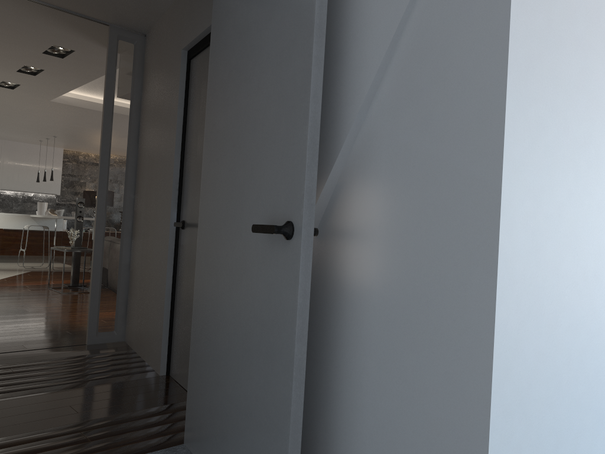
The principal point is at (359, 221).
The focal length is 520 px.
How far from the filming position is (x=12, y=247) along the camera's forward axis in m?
10.5

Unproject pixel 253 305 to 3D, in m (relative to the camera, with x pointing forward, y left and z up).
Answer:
(1.79, 0.37, -0.29)

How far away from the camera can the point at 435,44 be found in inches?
54.4

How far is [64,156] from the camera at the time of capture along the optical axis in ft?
38.7

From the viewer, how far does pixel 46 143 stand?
10.8 metres

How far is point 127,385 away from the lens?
3.07 metres

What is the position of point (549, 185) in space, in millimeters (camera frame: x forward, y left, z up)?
(1280, -468, 88)

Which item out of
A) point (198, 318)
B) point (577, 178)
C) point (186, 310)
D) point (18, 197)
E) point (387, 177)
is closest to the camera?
point (577, 178)

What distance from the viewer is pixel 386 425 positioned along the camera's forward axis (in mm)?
1451

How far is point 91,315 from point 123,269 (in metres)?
0.41

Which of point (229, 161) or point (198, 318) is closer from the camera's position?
point (229, 161)

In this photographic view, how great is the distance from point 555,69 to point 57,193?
487 inches

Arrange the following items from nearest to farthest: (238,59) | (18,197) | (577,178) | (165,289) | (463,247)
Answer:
(463,247), (577,178), (238,59), (165,289), (18,197)

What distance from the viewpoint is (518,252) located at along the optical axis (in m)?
1.21

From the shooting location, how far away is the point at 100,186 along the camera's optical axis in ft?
13.3

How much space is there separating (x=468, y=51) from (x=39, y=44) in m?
4.74

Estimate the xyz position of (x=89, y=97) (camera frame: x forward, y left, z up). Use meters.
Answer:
(7.33, 3.81, 1.76)

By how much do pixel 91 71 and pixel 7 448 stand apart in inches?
170

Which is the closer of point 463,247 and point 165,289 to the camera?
point 463,247

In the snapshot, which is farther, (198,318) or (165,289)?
(165,289)

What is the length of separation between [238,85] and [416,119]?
0.90 metres

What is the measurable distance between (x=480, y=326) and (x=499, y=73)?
1.91 ft

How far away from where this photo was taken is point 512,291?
1199mm
